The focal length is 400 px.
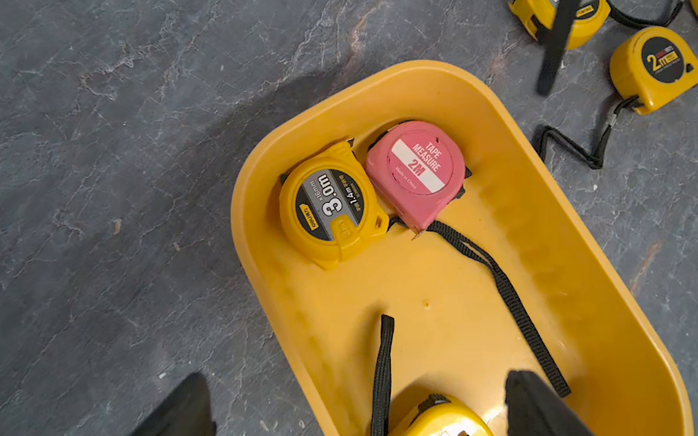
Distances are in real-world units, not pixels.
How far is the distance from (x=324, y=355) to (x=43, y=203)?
0.196 meters

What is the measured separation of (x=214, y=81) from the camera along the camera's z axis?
274 millimetres

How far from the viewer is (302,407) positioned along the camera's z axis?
0.246m

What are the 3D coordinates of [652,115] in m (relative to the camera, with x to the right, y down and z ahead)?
(0.237, -0.076, 0.301)

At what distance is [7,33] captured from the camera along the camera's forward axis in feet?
0.874

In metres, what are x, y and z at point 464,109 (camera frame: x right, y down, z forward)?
(0.071, -0.063, 0.237)

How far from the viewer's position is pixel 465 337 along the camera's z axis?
0.256 meters

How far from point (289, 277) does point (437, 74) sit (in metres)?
0.143

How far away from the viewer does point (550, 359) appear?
10.14 inches

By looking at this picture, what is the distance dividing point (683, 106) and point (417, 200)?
0.245 m

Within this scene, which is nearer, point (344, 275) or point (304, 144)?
point (304, 144)

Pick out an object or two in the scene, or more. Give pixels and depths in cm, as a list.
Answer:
- pink tape measure (417,172): 24.7 cm

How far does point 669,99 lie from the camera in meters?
0.279

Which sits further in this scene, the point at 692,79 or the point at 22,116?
the point at 692,79

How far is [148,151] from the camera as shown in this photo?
26.3cm

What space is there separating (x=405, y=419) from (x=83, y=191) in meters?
0.236

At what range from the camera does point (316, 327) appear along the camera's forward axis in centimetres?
24.7

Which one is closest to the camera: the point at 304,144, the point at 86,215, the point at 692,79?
the point at 304,144
